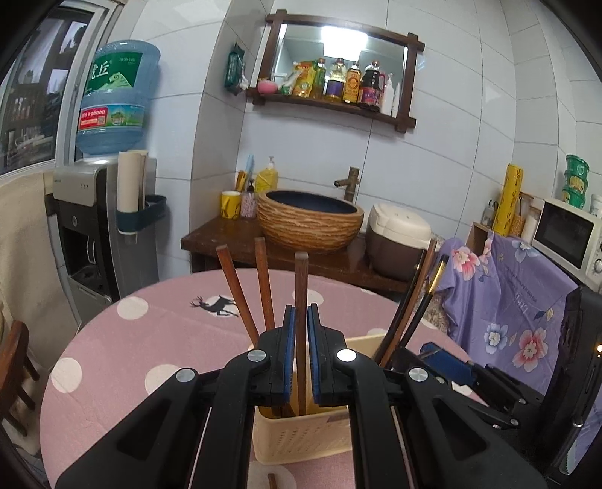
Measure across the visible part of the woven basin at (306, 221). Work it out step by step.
Real span ≈ 34.0 cm
Edge pixels: (257, 216), (360, 227)
Span in pixels = √((360 − 257)² + (227 − 216)²) = 104 px
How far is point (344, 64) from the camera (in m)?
0.751
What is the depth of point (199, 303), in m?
0.423
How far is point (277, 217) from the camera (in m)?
0.687
